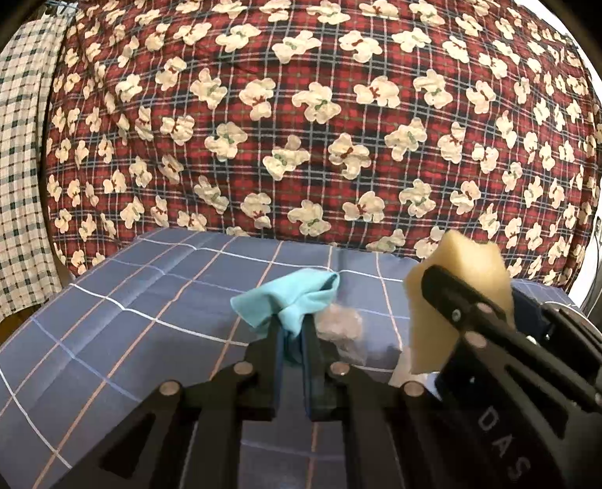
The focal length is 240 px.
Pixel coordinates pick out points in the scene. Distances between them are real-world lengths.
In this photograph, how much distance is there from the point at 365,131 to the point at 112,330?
0.44 metres

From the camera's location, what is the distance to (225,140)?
0.37 m

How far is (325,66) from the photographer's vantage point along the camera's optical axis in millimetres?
308

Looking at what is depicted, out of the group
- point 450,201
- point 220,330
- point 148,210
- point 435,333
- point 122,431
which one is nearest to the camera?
point 122,431

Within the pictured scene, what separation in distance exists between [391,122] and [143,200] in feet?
1.77

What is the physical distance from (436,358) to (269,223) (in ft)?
1.25

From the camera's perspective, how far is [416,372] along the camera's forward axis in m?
0.11

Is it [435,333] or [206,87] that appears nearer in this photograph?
[435,333]

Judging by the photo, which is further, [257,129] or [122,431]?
[257,129]

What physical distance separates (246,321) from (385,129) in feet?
1.18

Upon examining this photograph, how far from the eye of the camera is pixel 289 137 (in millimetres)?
363

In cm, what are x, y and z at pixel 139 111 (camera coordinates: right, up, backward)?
(-31.6, 27.4, -34.4)

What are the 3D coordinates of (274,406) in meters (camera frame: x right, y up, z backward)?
(-0.008, -0.050, -0.062)

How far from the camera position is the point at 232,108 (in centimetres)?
34.6

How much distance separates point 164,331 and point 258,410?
196 mm

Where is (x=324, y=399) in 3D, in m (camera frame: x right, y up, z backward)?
(0.008, -0.049, -0.065)

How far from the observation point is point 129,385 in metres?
0.14

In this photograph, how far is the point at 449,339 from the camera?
0.298 feet

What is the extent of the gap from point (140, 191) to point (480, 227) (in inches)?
29.97

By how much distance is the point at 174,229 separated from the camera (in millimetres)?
463

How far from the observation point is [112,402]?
11.4 cm

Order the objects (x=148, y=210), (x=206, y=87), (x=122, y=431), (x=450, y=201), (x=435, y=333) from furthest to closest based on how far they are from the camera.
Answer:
(x=148, y=210), (x=450, y=201), (x=206, y=87), (x=435, y=333), (x=122, y=431)

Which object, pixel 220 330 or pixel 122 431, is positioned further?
pixel 220 330
